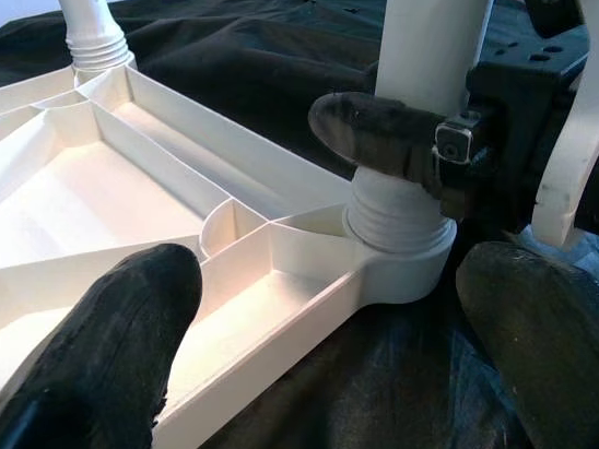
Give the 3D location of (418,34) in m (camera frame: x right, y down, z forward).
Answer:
(0.042, -0.067, 0.156)

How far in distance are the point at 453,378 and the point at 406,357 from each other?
22 mm

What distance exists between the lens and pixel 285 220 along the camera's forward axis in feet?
0.75

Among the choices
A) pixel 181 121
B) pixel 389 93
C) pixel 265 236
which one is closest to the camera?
pixel 389 93

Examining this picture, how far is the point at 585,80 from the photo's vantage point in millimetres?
115

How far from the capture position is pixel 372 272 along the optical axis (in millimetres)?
213

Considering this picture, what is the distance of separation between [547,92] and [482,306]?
7.1cm

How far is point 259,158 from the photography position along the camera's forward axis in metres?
0.29

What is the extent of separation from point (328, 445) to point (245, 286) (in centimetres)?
8.4

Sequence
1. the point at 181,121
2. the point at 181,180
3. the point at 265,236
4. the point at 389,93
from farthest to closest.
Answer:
the point at 181,121 → the point at 181,180 → the point at 265,236 → the point at 389,93

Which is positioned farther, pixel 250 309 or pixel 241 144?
pixel 241 144

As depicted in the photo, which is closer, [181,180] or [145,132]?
[181,180]

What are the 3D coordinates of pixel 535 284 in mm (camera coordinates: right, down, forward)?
(41, 10, 76)

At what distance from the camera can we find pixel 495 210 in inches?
6.06

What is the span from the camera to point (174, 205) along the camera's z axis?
277 millimetres

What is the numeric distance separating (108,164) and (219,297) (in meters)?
0.17

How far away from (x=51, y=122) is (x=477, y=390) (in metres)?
0.34

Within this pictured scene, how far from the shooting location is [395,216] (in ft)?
0.65

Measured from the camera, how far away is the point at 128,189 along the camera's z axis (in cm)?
29.5

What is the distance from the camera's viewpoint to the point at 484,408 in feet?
0.61

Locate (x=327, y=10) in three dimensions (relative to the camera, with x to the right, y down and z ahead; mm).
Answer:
(40, -307, 636)

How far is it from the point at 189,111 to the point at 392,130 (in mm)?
219

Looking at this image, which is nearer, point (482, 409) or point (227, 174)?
point (482, 409)
